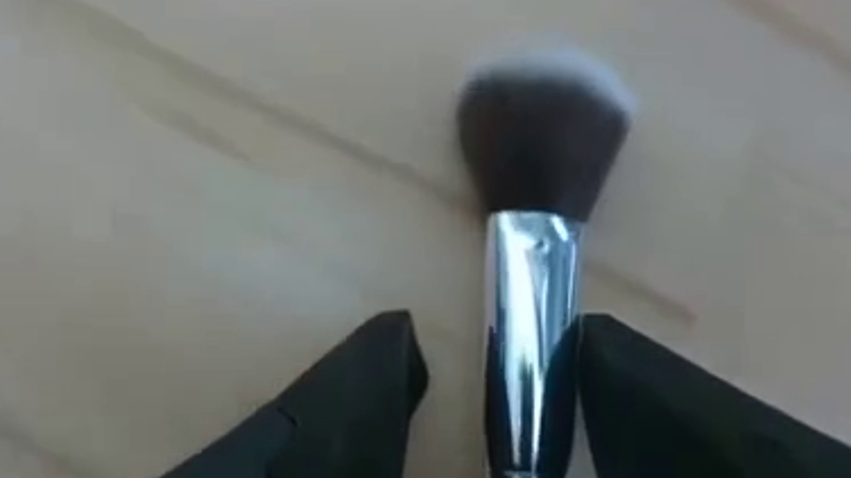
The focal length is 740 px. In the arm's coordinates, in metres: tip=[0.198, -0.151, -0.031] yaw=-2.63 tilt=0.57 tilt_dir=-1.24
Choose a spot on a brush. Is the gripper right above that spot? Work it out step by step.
Brush: pixel (537, 232)
Going straight down, the gripper lands at: (491, 337)
Gap right in the picture ~ 0.003 m
Gap up in the picture ~ 0.014 m
Picture right, in the arm's axes = (cos(yaw), sin(yaw)) = (cos(-2.63), sin(-2.63)) = (-0.872, -0.490)
Picture up, in the arm's axes = (-sin(yaw), cos(yaw)) = (0.490, -0.872)
Move = gap right * picture right + gap up * picture up = 0.003 * (-0.872, -0.490) + 0.014 * (0.490, -0.872) = (0.004, -0.014) m
Goal = tip + move = (0.198, -0.151) + (0.004, -0.014) = (0.202, -0.165) m
Length of the move = sqrt(0.004**2 + (-0.014)**2) = 0.015 m
Lined up (within 0.02 m)? 0.015 < 0.02, so yes
